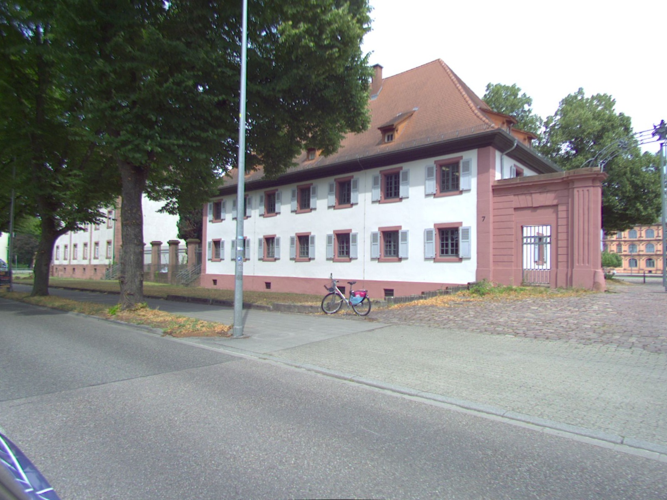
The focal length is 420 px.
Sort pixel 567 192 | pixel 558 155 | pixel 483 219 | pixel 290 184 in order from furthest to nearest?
pixel 558 155 → pixel 290 184 → pixel 483 219 → pixel 567 192

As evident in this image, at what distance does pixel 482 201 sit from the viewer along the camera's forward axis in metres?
17.7

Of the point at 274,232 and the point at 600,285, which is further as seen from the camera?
the point at 274,232

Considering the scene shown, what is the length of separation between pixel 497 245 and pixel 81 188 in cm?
1857

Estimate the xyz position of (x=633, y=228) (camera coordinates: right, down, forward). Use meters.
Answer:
(21.97, -1.54, 30.12)

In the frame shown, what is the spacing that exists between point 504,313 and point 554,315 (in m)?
1.16

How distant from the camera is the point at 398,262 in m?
20.6

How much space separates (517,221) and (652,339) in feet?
33.6

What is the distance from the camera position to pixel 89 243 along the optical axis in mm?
50149

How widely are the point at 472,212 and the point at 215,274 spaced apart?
2060 cm

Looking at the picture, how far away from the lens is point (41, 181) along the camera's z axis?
1858 cm

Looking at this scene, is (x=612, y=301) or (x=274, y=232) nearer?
(x=612, y=301)

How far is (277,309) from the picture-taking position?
12.9 metres

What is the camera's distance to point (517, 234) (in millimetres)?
17112

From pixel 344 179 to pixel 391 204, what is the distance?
359cm

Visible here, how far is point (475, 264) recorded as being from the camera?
17.9m

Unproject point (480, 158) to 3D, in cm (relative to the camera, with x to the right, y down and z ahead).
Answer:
(638, -387, 1793)

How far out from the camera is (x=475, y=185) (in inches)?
711

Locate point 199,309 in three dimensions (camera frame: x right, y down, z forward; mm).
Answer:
(-4429, 1917, 13904)

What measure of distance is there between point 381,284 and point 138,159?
513 inches

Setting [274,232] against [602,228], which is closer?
[602,228]

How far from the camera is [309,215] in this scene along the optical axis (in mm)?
25063

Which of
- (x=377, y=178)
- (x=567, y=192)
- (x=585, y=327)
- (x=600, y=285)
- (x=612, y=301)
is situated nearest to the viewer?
(x=585, y=327)
